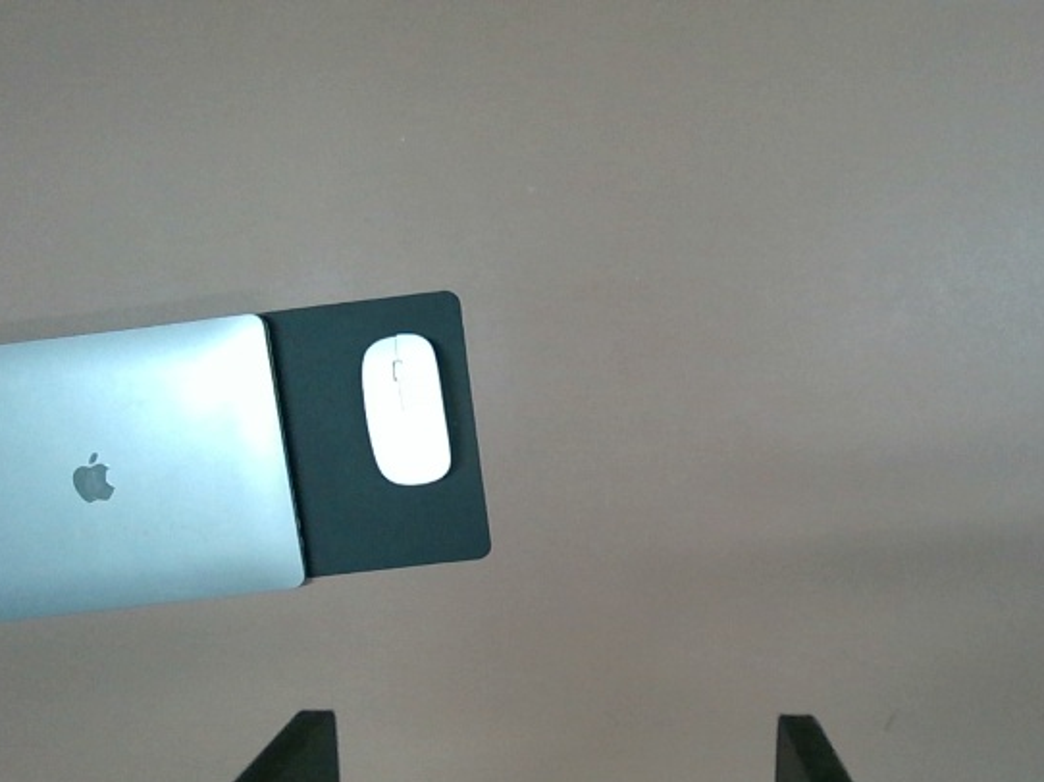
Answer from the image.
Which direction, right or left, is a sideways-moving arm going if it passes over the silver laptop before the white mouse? right
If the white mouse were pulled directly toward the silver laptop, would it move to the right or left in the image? left
